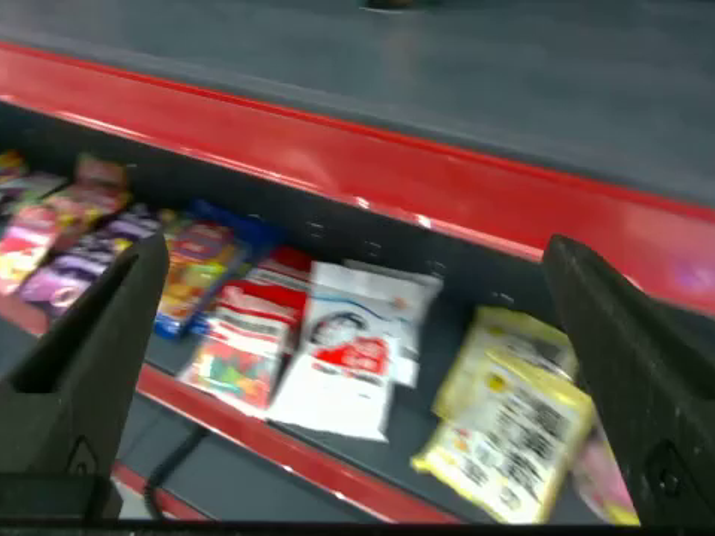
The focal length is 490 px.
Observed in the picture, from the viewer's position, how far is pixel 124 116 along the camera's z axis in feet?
0.963

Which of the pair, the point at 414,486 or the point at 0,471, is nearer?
the point at 0,471

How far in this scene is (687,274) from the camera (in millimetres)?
209

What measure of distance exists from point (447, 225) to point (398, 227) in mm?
450

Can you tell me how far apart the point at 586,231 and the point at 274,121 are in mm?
158

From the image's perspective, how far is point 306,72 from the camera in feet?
0.908

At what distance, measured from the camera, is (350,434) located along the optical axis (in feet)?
1.831

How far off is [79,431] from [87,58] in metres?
0.297

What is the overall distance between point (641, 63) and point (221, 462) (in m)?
0.898

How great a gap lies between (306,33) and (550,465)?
48.5cm

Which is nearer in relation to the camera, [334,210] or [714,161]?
[714,161]

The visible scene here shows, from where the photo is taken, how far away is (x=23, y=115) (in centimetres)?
87.6

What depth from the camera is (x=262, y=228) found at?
0.768m

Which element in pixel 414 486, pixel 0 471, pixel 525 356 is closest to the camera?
pixel 0 471

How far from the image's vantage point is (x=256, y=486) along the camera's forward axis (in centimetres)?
89.5

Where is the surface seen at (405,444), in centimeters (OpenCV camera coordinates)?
(5.4, 20.1, 55.9)

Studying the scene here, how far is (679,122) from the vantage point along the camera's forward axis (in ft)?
0.797

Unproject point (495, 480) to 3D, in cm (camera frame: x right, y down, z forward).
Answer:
(14.1, 21.9, 51.4)

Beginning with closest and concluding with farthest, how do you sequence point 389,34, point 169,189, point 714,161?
point 714,161, point 389,34, point 169,189

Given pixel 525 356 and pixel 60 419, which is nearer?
pixel 60 419

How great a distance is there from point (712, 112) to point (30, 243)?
848 millimetres

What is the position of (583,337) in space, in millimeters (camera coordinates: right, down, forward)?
(51, 16, 115)

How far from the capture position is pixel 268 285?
68.4 cm
